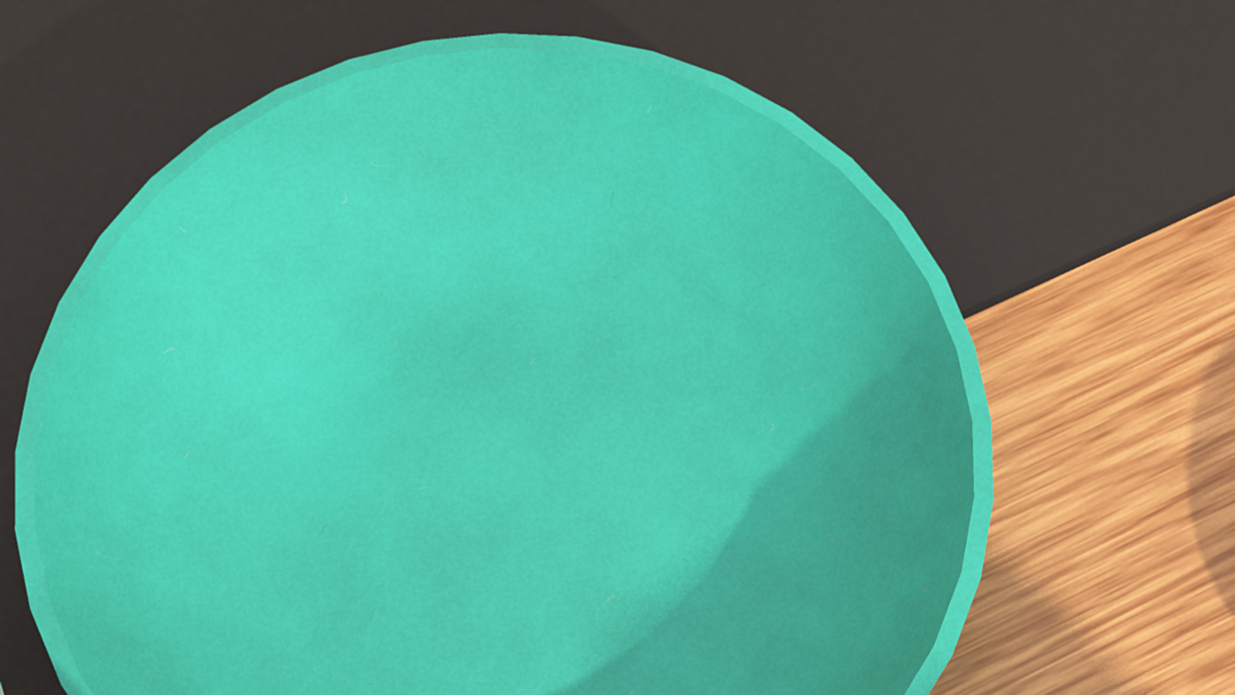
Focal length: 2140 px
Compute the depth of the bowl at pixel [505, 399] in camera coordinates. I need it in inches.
14.5
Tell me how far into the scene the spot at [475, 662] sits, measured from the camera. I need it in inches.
13.6
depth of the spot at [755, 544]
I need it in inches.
14.0
